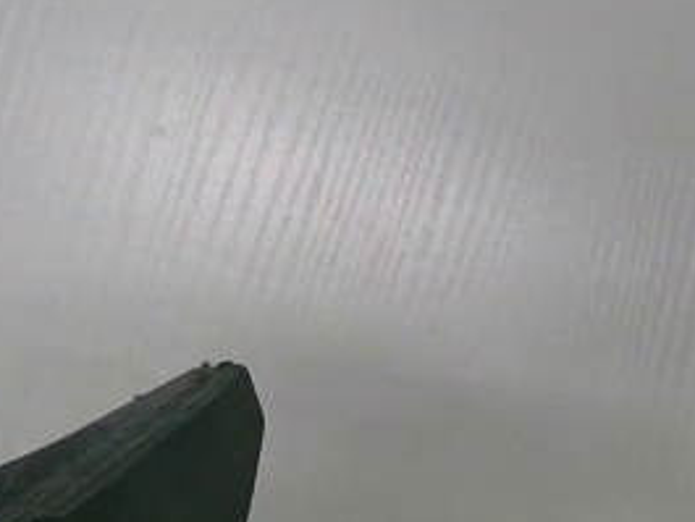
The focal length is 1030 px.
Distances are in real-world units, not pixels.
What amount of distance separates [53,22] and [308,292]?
0.097 meters

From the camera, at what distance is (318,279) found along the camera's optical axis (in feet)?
0.936

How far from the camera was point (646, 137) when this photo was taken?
288mm

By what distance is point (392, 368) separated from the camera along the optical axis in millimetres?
285

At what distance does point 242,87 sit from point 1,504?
0.659ft

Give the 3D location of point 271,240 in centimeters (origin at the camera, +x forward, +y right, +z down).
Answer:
(28.6, -1.9, -0.6)

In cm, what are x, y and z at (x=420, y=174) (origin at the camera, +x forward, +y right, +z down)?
(28.7, 2.1, -2.4)

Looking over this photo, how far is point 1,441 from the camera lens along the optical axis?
0.283 meters

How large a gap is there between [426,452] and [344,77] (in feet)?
0.346

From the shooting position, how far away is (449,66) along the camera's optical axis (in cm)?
28.8

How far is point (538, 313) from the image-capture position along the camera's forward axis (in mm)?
286

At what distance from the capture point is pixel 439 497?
0.284m

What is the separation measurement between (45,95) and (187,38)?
0.039m

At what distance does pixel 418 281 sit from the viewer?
0.286m

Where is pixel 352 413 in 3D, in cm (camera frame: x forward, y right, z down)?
(28.4, 0.2, 4.2)

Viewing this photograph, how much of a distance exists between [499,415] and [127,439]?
18.3cm

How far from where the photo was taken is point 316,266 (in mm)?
285

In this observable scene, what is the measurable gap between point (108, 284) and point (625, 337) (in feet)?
0.464
